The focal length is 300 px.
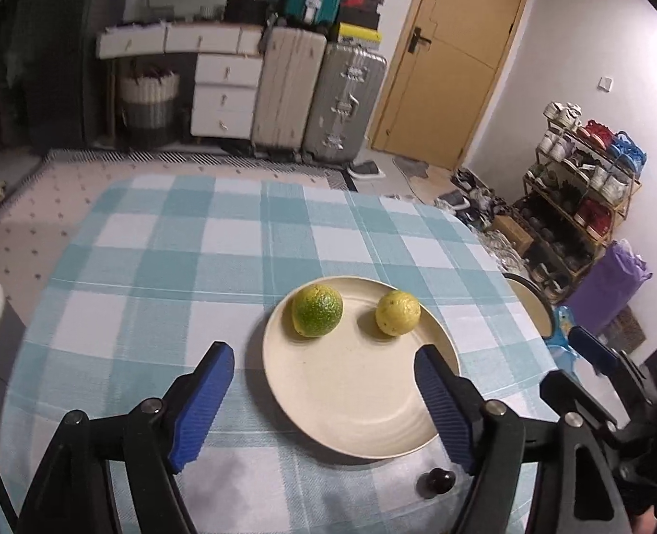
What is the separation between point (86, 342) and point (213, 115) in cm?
161.8

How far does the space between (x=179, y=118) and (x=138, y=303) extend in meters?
1.695

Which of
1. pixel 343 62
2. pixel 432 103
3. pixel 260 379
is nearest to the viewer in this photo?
pixel 260 379

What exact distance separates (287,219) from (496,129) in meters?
2.432

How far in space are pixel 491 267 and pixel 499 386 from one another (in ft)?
0.937

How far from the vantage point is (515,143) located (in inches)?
73.25

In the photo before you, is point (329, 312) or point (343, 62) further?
point (343, 62)

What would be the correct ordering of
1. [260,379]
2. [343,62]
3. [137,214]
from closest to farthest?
[260,379], [137,214], [343,62]

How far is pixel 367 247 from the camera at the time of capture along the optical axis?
469 millimetres

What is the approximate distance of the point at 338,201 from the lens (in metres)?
0.554

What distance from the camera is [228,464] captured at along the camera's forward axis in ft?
0.650

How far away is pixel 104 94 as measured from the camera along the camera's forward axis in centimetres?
115.8

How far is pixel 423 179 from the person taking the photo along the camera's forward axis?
2133 mm

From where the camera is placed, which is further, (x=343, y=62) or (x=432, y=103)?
(x=432, y=103)

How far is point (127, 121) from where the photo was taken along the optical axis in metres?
1.267

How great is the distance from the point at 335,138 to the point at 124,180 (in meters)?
1.519

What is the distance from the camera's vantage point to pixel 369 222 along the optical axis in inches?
20.84

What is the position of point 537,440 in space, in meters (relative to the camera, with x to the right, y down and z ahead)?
(0.062, 0.050, 0.059)

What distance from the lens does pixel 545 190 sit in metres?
1.459

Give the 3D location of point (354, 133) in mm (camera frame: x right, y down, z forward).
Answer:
(165, -853, 1746)

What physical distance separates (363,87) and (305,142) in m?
0.510

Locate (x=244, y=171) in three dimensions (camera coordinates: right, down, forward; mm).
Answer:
(-476, -543, 1572)
